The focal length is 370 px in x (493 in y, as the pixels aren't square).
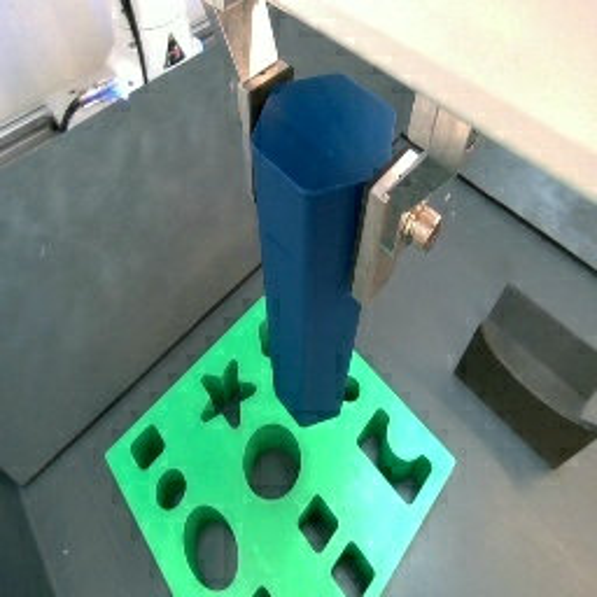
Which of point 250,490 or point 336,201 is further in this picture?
point 250,490

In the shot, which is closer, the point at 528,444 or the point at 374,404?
the point at 374,404

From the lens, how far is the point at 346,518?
0.31 meters

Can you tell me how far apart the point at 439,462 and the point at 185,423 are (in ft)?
0.79

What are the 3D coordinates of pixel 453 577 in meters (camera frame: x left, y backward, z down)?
(-0.150, -0.335, 0.192)

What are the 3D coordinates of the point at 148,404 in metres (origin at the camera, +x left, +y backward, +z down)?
(0.163, -0.415, 0.089)

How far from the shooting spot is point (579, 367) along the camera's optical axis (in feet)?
1.34

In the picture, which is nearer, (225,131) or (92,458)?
(92,458)

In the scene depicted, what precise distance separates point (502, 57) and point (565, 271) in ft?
1.79

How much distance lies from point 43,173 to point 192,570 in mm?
298

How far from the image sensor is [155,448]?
37.3cm

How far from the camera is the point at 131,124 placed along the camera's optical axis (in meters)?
0.39

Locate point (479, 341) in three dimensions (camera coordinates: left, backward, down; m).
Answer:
(-0.194, -0.376, 0.031)

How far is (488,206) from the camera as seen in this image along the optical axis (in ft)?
1.82

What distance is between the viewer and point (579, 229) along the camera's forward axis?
52.5 cm

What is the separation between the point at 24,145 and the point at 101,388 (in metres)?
0.44

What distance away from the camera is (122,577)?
1.107 ft

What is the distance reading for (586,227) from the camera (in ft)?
1.73

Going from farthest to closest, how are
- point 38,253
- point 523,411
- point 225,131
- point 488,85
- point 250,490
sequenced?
1. point 225,131
2. point 523,411
3. point 38,253
4. point 250,490
5. point 488,85

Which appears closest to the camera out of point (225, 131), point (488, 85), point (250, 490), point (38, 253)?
point (488, 85)

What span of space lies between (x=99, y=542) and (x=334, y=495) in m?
0.23

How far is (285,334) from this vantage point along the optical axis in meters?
0.18

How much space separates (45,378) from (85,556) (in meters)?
0.14
